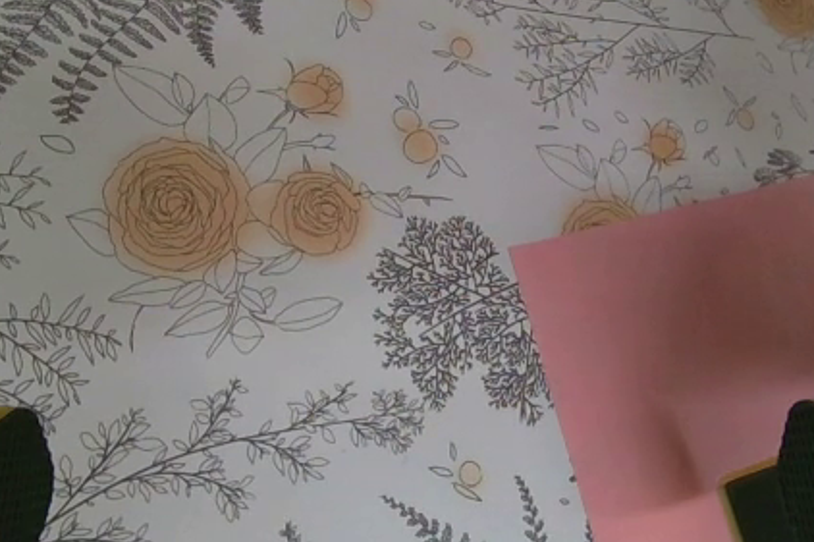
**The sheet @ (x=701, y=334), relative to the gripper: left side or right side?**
For alignment with the sheet @ (x=701, y=334), the direction of travel is right.

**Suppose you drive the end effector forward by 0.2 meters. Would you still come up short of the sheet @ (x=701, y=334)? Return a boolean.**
false

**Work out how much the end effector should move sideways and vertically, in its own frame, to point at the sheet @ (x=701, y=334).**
Aligning the claw with the sheet @ (x=701, y=334) in the end effector's frame takes 0.107 meters right and 0.103 meters down.

